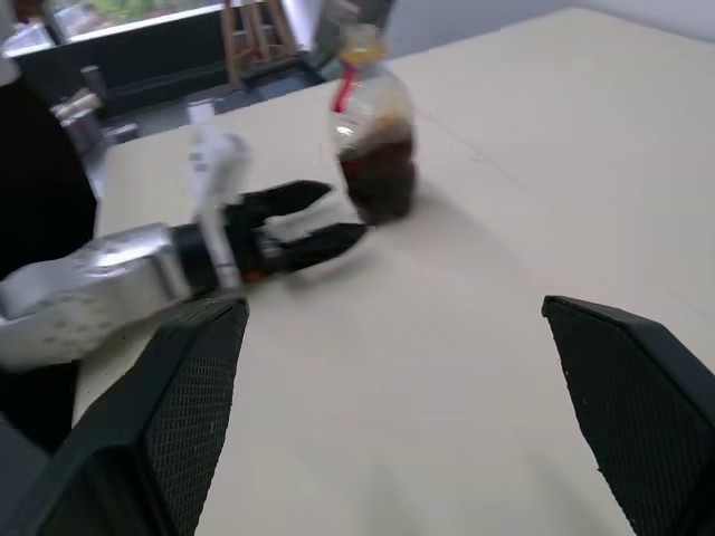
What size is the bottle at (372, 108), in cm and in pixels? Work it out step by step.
True size ≈ 15.8 cm
Edges: (368, 25), (378, 224)
Size in pixels = √((378 - 368)² + (224 - 25)²) = 199 px
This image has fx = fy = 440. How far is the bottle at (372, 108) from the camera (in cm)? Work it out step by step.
Depth = focal length × true size / size in pixels = 440 × 15.8 / 199 = 34.9 cm
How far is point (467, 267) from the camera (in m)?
0.338
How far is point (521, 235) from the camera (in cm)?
35.6
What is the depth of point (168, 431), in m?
0.062
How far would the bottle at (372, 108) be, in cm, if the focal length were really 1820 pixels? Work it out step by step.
Depth = focal length × true size / size in pixels = 1820 × 15.8 / 199 = 144.5 cm
